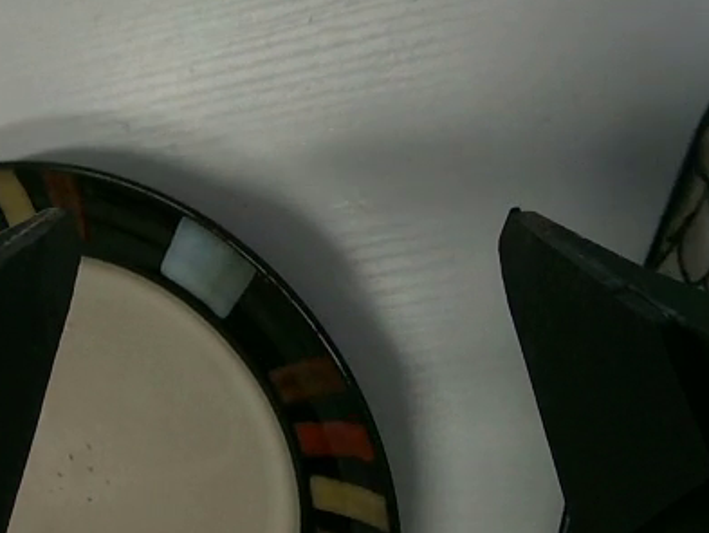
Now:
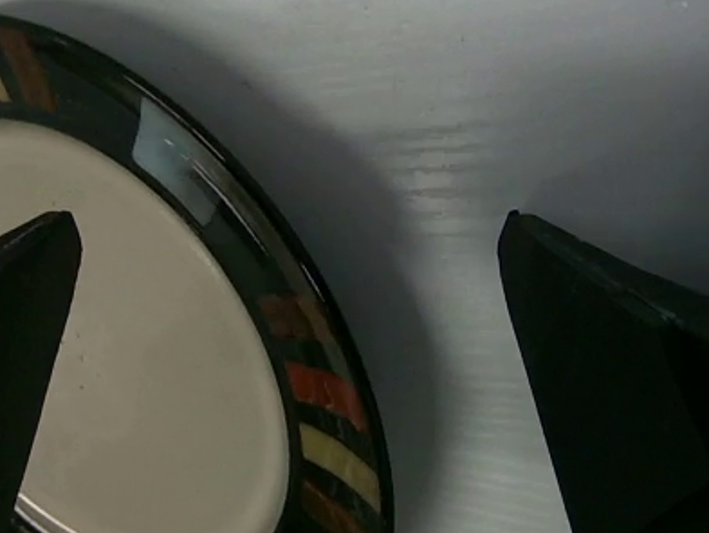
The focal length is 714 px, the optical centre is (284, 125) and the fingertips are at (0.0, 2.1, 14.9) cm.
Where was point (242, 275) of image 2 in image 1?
[257, 355]
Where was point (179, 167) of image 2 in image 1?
[205, 270]
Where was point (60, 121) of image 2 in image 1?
[91, 248]
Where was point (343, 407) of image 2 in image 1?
[351, 448]
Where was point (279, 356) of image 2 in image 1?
[289, 421]
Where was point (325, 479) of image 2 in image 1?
[336, 522]
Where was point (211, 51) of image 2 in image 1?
[218, 180]
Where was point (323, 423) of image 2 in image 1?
[332, 470]
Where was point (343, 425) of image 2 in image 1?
[350, 465]
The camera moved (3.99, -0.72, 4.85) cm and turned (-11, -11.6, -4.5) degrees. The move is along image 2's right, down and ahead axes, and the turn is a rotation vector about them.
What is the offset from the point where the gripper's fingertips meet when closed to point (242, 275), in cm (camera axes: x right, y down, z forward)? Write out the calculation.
Same point in image 1: (257, 355)
Lens distortion: small
Corrected for the turn = (257, 355) rotated by (11, 11.6, 4.5) degrees = (389, 215)
Shift in x = 389 - 242 = 147 px
Pixels from centre = 389 - 284 = 105 px
Depth = (focal length * move right - pixels from centre * move ahead) / shift = (714 * 3.99 - 105 * 4.85) / 147 = (2848.86 - 509.25) / 147 = 2339.61 / 147 = 15.9 cm
Right of the camera = (x - centre x) * depth / focal length = (242 - 284) * 15.9 / 714 = -0.9 cm
Down from the camera = (y - centre y) * depth / focal length = (275 - 125) * 15.9 / 714 = 3.3 cm
From the fingertips = (right, down, depth) - fingertips = (-0.9, 3.3, 15.9) - (0.0, 2.1, 14.9) = (-0.9, 1.2, 1.0) cm
If I closed now, would that point be between the fingertips? maybe
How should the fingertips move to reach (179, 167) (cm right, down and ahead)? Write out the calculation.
Same point in image 1: (205, 270)
Lens distortion: small
Corrected for the turn = (205, 270) rotated by (11, 11.6, 4.5) degrees = (345, 130)
Shift in x = 345 - 179 = 166 px
Pixels from centre = 345 - 284 = 61 px
Depth = (focal length * move right - pixels from centre * move ahead) / shift = (714 * 3.99 - 61 * 4.85) / 166 = (2848.86 - 295.85) / 166 = 2553.01 / 166 = 15.4 cm
Right of the camera = (x - centre x) * depth / focal length = (179 - 284) * 15.4 / 714 = -2.3 cm
Down from the camera = (y - centre y) * depth / focal length = (167 - 125) * 15.4 / 714 = 0.9 cm
From the fingertips = (right, down, depth) - fingertips = (-2.3, 0.9, 15.4) - (0.0, 2.1, 14.9) = (-2.3, -1.2, 0.5) cm
If I closed now, would that point be between the fingertips? maybe
